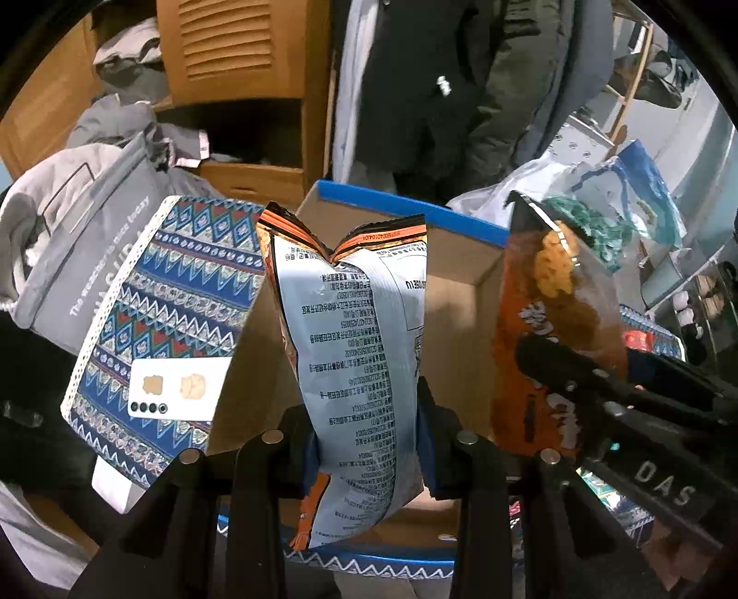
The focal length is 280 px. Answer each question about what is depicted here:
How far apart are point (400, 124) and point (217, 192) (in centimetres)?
59.3

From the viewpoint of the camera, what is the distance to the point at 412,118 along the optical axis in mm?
414

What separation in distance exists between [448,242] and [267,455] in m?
0.282

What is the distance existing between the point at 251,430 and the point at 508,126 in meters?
0.561

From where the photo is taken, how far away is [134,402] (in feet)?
0.780

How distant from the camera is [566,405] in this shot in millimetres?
86

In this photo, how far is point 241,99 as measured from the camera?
0.471 meters

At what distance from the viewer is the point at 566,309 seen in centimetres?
9.2

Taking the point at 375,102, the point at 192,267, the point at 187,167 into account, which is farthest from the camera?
the point at 187,167

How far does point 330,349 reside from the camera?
3.31 inches

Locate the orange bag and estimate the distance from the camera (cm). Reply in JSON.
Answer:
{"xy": [558, 318], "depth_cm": 9.6}

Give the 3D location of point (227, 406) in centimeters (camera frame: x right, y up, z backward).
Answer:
(-10.0, -6.8, -17.5)

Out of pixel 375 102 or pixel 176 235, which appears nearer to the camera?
pixel 176 235

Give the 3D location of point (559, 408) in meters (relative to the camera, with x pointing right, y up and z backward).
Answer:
(0.077, -0.040, -0.090)

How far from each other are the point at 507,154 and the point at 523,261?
17.96 inches

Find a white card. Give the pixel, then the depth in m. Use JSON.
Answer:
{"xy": [178, 387], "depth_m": 0.262}

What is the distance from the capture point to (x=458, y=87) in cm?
37.2

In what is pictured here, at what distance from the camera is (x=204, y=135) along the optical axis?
62.1cm

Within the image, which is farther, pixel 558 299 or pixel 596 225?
pixel 596 225
